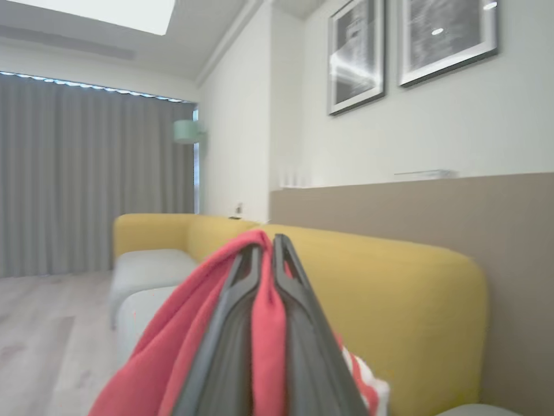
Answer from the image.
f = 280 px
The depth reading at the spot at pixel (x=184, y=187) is 3.58 m.
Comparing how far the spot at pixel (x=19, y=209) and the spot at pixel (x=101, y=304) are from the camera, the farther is the spot at pixel (x=19, y=209).
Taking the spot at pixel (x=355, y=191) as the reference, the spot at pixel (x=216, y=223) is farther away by 0.77 m.
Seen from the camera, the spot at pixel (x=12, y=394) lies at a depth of 1.02 m.
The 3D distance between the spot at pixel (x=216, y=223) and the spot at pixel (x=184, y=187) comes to 1.74 m.
